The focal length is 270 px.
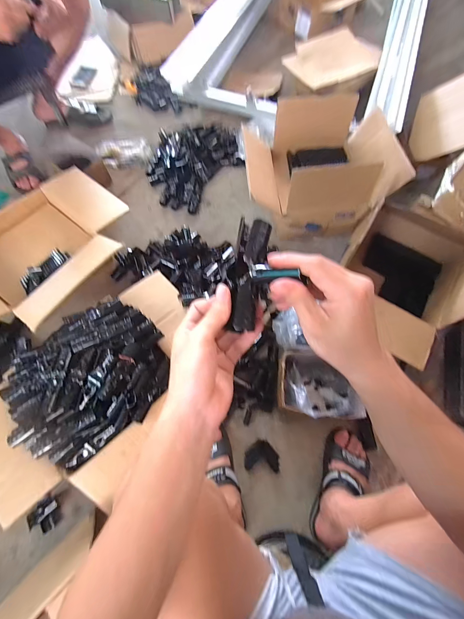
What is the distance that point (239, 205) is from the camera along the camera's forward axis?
1028 millimetres

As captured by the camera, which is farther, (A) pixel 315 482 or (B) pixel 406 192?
(B) pixel 406 192

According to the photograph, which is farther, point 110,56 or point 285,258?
point 110,56

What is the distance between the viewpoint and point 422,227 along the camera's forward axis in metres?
0.865

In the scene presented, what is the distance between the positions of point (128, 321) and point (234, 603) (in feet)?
1.615

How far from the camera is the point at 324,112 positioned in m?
1.051

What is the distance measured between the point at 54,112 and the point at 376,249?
4.503 feet

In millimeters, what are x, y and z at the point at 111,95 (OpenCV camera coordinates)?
(-563, -1002, 1257)

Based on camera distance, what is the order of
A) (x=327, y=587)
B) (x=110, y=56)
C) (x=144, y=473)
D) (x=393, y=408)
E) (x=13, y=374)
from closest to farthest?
(x=144, y=473), (x=393, y=408), (x=327, y=587), (x=13, y=374), (x=110, y=56)

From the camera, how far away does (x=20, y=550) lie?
2.060ft

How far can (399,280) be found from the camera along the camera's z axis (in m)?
0.883

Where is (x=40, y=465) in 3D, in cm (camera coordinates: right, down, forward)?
(-39.4, 32.0, 56.0)

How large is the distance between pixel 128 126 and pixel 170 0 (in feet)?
2.143

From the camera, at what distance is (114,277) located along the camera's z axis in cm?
87.3

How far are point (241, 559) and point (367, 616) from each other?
7.33 inches

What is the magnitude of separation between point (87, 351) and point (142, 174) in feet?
2.628

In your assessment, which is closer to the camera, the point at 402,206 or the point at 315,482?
the point at 315,482

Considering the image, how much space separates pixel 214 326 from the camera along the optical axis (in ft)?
0.876

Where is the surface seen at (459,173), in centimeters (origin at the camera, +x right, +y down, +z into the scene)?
(61.1, -36.5, 72.7)

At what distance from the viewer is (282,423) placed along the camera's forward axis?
28.68 inches

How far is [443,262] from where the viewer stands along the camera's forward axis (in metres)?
0.872

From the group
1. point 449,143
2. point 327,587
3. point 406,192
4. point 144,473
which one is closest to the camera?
point 144,473

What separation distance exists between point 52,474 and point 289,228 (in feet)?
2.984
